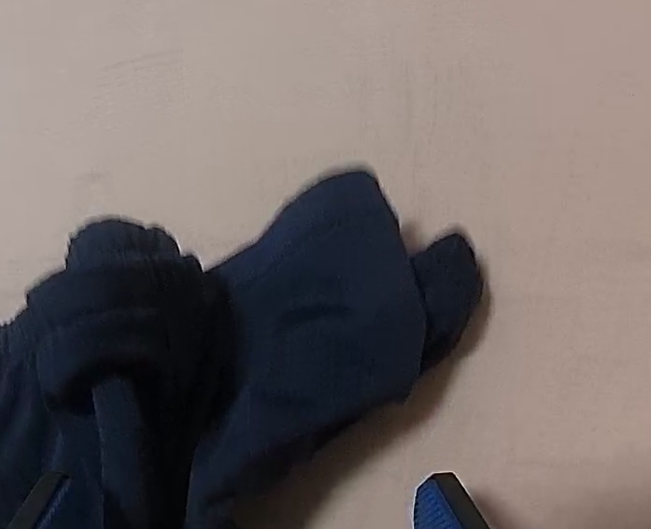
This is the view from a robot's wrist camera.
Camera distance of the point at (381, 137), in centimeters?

18.6

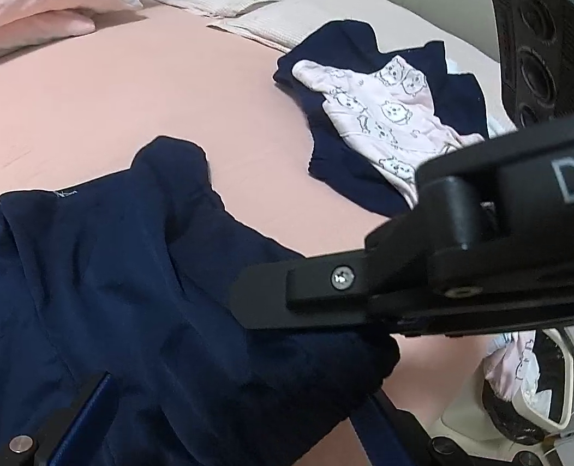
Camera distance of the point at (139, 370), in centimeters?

16.9

